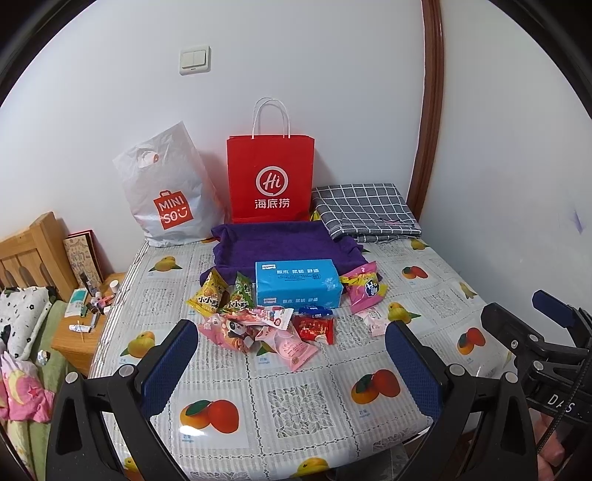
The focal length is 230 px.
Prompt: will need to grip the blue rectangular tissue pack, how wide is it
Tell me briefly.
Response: About 9.1 cm, judging by the image.

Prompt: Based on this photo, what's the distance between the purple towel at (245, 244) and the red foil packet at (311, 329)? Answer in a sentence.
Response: The distance is about 31.7 cm.

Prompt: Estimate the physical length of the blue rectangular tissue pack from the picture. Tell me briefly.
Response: 15.0 cm end to end.

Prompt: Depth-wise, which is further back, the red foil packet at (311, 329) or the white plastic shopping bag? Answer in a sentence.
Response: The white plastic shopping bag, it's more distant.

